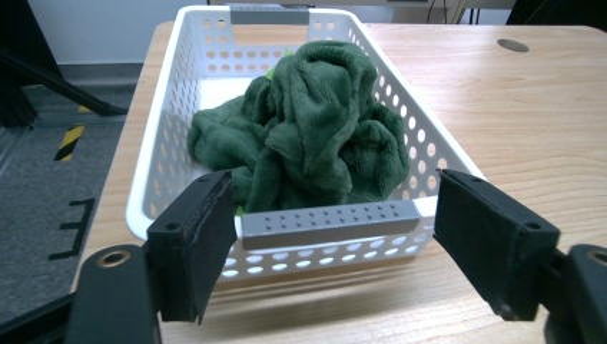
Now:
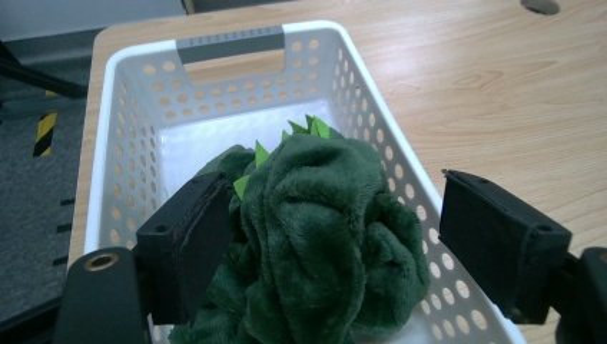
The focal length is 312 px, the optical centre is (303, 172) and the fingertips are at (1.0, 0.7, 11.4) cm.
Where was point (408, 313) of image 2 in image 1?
[390, 184]
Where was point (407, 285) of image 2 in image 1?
[390, 159]
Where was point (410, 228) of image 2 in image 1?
[394, 122]
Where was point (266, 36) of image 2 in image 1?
[297, 12]
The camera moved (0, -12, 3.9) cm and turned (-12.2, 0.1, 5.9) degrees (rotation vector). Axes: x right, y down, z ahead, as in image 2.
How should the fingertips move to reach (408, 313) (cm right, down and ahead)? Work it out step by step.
Match in image 1: (390, 184)
Lens distortion: small
With the camera's turn undone = (390, 184) rotated by (12.2, -0.1, -5.9) degrees = (388, 108)
Shift in y = 108 - 313 = -205 px
Pixels from centre = 108 - 172 = -64 px
Depth = (focal length · move down - pixels from centre · move ahead) / shift = (312 · (-12) - (-64) · 3.9) / (-205) = (-3744 - (-249.6)) / (-205) = -3494.4 / (-205) = 17.0 cm
Right of the camera = (x - centre x) · depth / focal length = (408 - 303) · 17.0 / 312 = 5.7 cm
Down from the camera = (y - centre y) · depth / focal length = (313 - 172) · 17.0 / 312 = 7.7 cm
Offset = (right, down, depth) - fingertips = (5.7, 7.7, 17.0) - (1.0, 0.7, 11.4) = (4.7, 7.0, 5.6) cm
Would closing now pinch that exact spot? no
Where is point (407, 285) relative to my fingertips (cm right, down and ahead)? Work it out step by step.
Match in image 1: (390, 159)
Lens distortion: small
With the camera's turn undone = (390, 159) rotated by (12.2, -0.1, -5.9) degrees = (387, 82)
Shift in y = 82 - 285 = -203 px
Pixels from centre = 82 - 172 = -90 px
Depth = (focal length · move down - pixels from centre · move ahead) / shift = (312 · (-12) - (-90) · 3.9) / (-203) = (-3744 - (-351)) / (-203) = -3393 / (-203) = 16.7 cm
Right of the camera = (x - centre x) · depth / focal length = (407 - 303) · 16.7 / 312 = 5.6 cm
Down from the camera = (y - centre y) · depth / focal length = (285 - 172) · 16.7 / 312 = 6.0 cm
Offset = (right, down, depth) - fingertips = (5.6, 6.0, 16.7) - (1.0, 0.7, 11.4) = (4.6, 5.3, 5.3) cm
Would closing now pinch that exact spot? no
